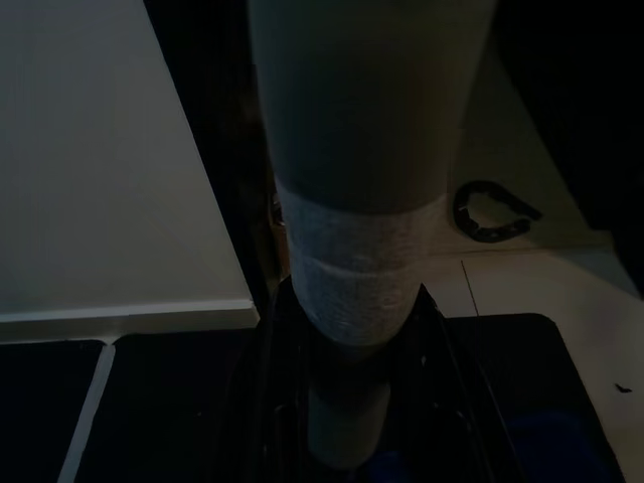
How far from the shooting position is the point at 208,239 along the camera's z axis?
642 mm

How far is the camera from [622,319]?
829mm

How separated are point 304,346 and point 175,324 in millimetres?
837

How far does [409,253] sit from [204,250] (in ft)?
2.090

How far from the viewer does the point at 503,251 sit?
3.055 feet

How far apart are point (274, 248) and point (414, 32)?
789mm

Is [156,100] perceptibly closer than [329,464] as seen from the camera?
No

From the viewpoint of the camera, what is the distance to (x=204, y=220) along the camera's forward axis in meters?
0.602

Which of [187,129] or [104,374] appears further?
[104,374]

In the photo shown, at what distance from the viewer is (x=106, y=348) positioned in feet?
2.781

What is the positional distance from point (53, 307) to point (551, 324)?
99.0 cm

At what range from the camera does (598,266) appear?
0.897m

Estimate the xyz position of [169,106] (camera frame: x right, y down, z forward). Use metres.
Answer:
(-0.170, -0.145, 0.444)

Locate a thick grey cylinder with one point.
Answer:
[357,200]

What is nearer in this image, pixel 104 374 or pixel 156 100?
pixel 156 100

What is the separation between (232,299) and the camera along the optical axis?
79.4cm

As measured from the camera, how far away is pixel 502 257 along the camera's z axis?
923 mm

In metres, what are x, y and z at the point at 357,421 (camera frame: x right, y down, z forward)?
(0.008, 0.043, 0.097)
